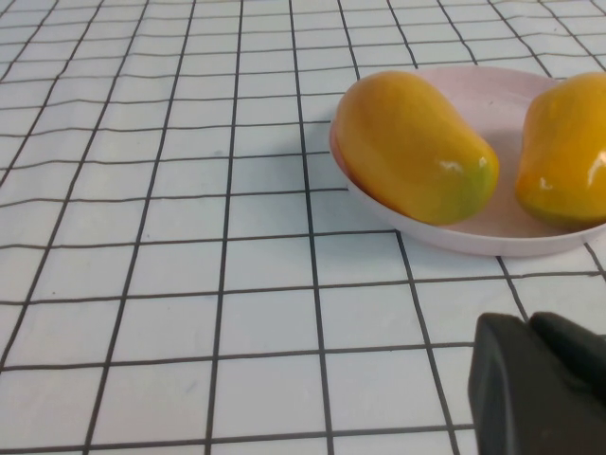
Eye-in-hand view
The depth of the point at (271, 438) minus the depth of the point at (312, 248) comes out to -3.1 inches.
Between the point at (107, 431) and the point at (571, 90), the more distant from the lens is the point at (571, 90).
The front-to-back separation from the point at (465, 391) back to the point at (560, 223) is 2.0 inches.
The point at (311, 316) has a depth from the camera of 10.8 inches.
